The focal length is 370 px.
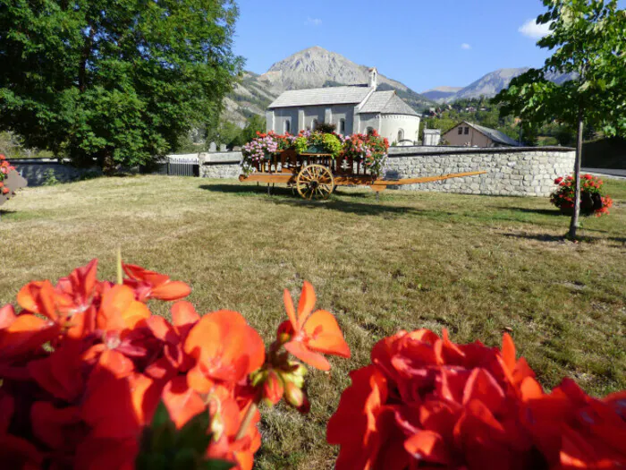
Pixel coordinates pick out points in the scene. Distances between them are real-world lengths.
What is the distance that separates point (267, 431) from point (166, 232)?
214 inches

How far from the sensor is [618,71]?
5.39 m

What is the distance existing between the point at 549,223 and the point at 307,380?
24.8 ft

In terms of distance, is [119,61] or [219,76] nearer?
[119,61]

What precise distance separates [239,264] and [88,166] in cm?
1894

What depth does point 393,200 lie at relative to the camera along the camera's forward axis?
11656 mm

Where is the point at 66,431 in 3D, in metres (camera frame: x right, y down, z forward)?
(-0.27, 0.21, 0.40)

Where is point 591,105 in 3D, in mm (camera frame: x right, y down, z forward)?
(4431, -2063, 5867)

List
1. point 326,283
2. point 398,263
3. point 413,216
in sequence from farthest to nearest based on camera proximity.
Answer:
point 413,216
point 398,263
point 326,283

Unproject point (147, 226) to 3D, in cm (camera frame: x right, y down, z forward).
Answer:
(-327, -18, 727)

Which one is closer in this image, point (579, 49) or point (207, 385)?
point (207, 385)

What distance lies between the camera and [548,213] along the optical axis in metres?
9.43

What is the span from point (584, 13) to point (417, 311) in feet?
19.0

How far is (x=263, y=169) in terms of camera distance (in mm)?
11414

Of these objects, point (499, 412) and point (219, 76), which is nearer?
point (499, 412)

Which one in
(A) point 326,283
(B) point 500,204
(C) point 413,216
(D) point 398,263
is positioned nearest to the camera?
(A) point 326,283

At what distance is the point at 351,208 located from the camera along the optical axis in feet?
31.2

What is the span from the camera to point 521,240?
6.17 meters

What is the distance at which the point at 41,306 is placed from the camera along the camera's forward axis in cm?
50

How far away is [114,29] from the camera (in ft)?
58.9

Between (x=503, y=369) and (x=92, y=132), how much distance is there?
65.1 feet

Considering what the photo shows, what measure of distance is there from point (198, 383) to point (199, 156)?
21813 mm

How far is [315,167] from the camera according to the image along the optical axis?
10.8 m
